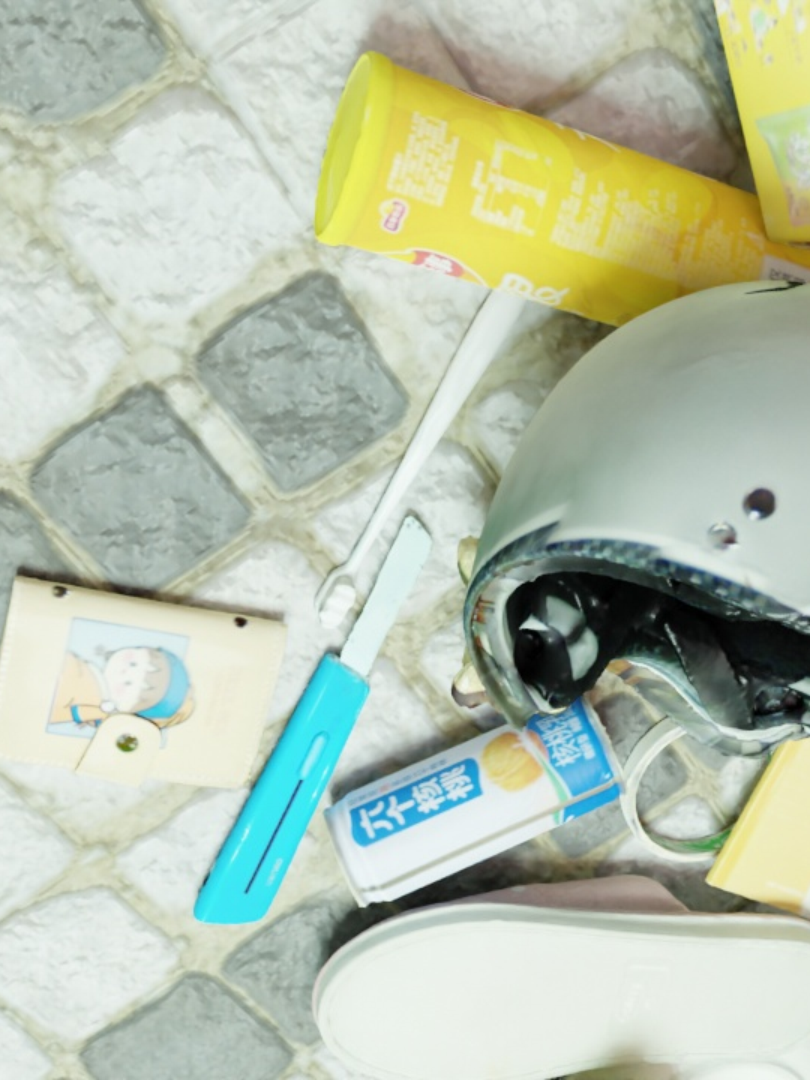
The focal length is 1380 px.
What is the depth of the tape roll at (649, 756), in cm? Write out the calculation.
Opposite edges: (646, 732), (713, 858)
Real size ≈ 7.3 cm
Size in the image = sqrt((713 - 646)^2 + (858 - 732)^2) = 143 px
Depth = focal length * real size / size in the image = 1380 * 7.3 / 143 = 70.4 cm
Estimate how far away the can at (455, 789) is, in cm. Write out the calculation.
Opposite edges: (339, 860), (610, 741)
Real size ≈ 13.8 cm
Size in the image = sqrt((610 - 339)^2 + (860 - 741)^2) = 296 px
Depth = focal length * real size / size in the image = 1380 * 13.8 / 296 = 64.3 cm
